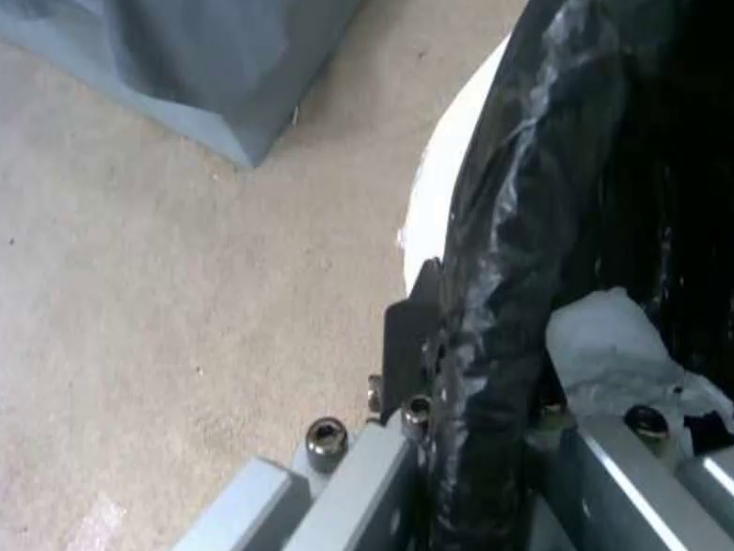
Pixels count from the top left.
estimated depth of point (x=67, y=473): 54.4 centimetres
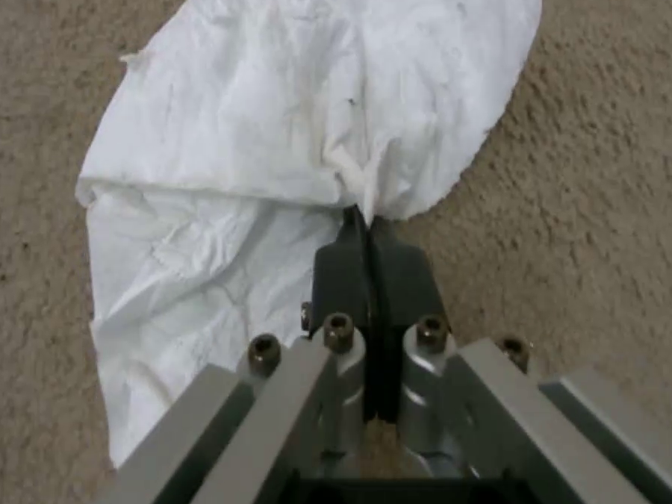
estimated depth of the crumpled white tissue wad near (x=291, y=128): 12.4 centimetres
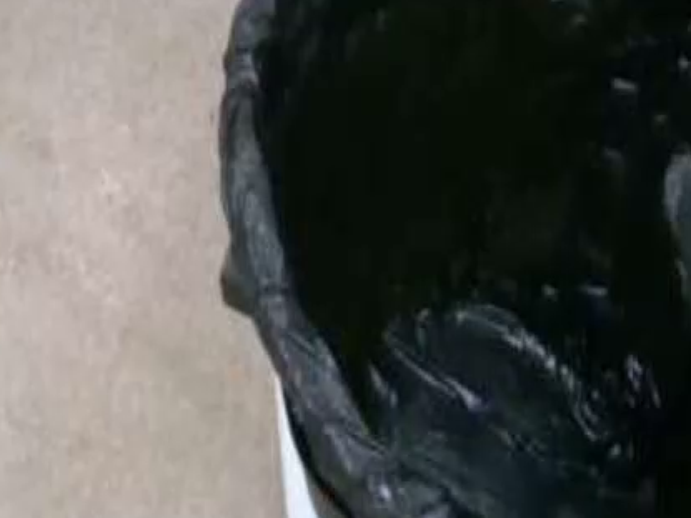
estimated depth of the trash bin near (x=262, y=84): 26.7 centimetres
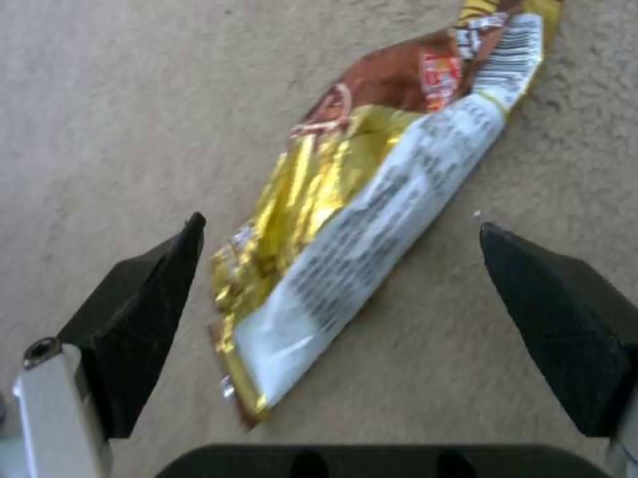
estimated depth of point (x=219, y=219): 17.2 centimetres
